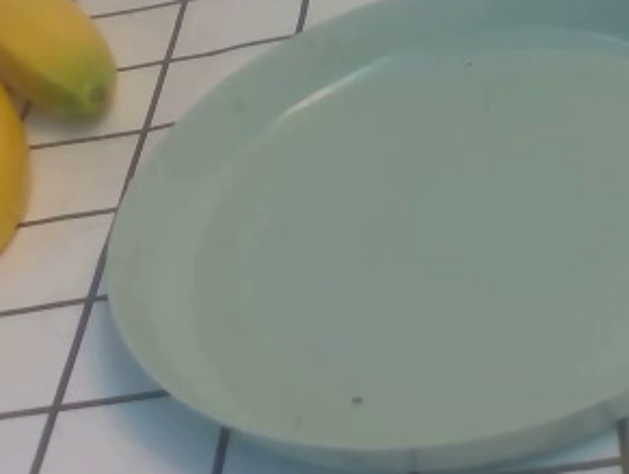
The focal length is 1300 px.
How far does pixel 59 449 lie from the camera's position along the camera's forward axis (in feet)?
1.063

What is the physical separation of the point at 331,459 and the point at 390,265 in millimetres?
70

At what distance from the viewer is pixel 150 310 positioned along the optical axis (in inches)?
13.34

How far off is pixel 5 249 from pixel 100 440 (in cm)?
9.1

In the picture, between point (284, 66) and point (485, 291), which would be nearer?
point (485, 291)

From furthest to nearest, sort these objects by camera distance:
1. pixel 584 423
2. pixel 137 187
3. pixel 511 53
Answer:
pixel 511 53
pixel 137 187
pixel 584 423

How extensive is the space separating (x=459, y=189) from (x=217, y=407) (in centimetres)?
9.1

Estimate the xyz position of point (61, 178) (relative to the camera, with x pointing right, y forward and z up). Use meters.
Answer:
(-0.078, 0.413, 0.018)

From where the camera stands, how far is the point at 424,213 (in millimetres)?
348

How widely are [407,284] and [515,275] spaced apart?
0.028m

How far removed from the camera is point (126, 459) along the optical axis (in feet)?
1.033

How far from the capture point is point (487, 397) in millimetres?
293

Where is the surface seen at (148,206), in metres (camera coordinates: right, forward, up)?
(-0.045, 0.363, 0.008)

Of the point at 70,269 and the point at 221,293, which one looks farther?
the point at 70,269

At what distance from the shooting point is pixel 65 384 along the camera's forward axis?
0.341 meters

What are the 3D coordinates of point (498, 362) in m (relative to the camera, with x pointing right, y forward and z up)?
(0.043, 0.300, -0.029)

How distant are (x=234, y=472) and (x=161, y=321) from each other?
0.053 m

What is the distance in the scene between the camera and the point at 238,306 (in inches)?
13.40

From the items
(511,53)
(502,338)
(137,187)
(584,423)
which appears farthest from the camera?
(511,53)

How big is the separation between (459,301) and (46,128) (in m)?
0.177

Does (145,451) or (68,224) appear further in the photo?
(68,224)

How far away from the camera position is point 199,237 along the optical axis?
0.366m

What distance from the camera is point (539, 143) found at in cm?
35.7
